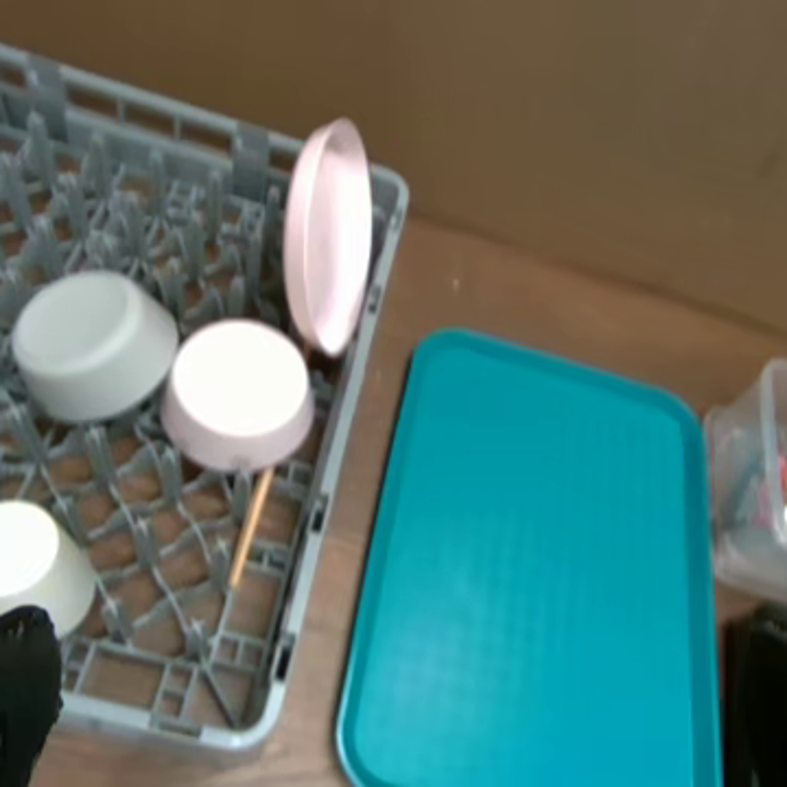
[INFO] the white cup seen at column 18, row 560 left or right of hand: Left
[INFO] gripper advance to level with the white cup seen at column 18, row 560: 0.247 meters
